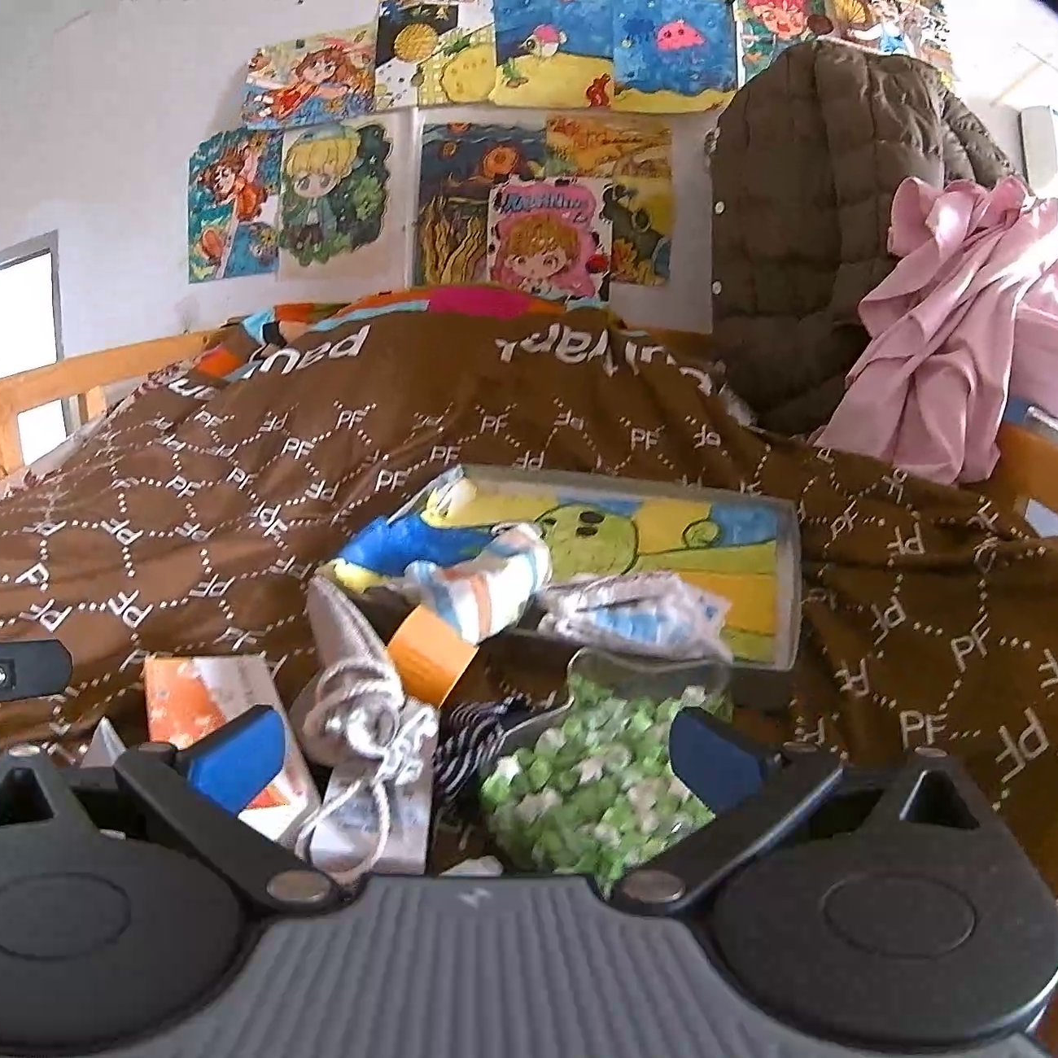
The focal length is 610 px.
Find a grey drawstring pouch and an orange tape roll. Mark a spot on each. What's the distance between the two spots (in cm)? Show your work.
Grey drawstring pouch: at (352, 652), depth ≈ 28.6 cm
Orange tape roll: at (430, 660), depth ≈ 29.9 cm
Difference in the image plane ≈ 3.7 cm
Depth difference = 29.9 - 28.6 = 1.3 cm
Total distance = √(difference in the image plane² + depth difference²) = √(3.7² + 1.3²) = 3.9 cm
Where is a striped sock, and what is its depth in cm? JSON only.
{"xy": [487, 594], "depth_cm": 37.4}
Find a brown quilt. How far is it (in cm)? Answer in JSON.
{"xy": [145, 521], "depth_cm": 50.9}
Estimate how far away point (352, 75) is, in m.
0.96
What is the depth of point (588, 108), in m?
0.95
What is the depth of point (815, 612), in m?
0.39
